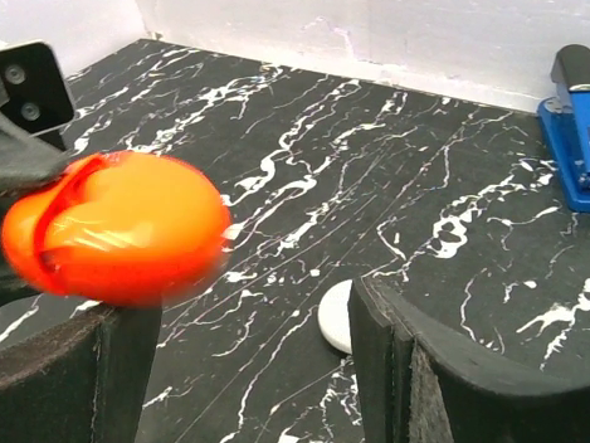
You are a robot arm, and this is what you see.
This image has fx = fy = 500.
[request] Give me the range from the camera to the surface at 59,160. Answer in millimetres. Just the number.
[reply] 118
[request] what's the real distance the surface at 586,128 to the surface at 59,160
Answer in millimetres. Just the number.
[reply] 356
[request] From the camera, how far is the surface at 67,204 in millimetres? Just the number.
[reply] 113
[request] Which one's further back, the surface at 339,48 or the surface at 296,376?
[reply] surface at 339,48
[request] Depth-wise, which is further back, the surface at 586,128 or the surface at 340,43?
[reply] surface at 340,43
